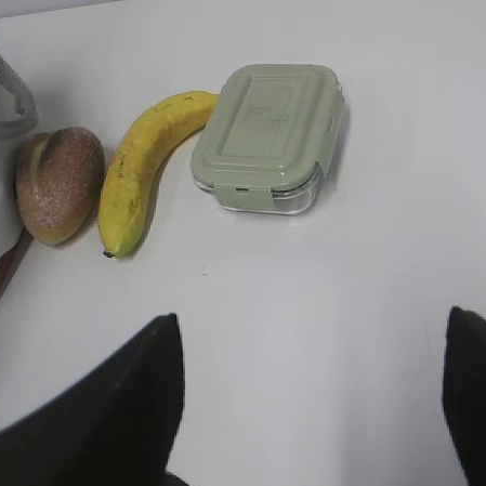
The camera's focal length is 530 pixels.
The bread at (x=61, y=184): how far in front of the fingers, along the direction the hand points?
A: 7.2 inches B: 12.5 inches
B: 12.5 inches

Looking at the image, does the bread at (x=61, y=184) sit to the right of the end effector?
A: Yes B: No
B: No

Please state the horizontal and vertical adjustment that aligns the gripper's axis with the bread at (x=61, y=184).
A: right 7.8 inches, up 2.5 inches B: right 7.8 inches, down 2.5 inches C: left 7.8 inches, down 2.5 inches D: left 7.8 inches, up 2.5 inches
C: left 7.8 inches, down 2.5 inches

